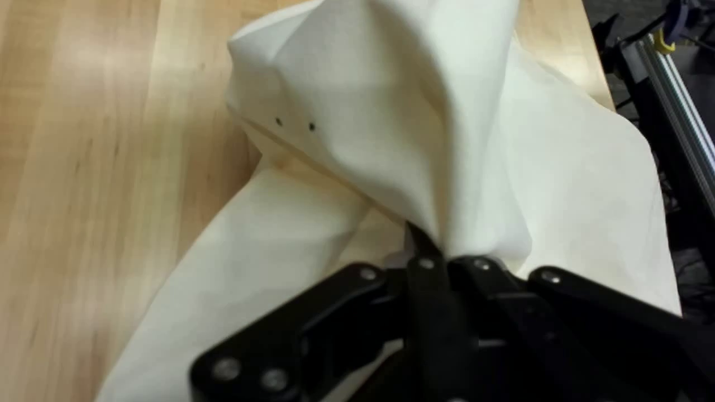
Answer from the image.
nearest to cam (the spot at pixel 198,178|the spot at pixel 119,298): spot at pixel 119,298
the spot at pixel 149,260 vs the spot at pixel 343,63 closest: spot at pixel 343,63
farthest of the spot at pixel 73,114 and the spot at pixel 387,340: spot at pixel 73,114
depth of the spot at pixel 80,264 (inches): 8.4
Distance (the spot at pixel 343,63, the spot at pixel 198,178) (inches): 5.7
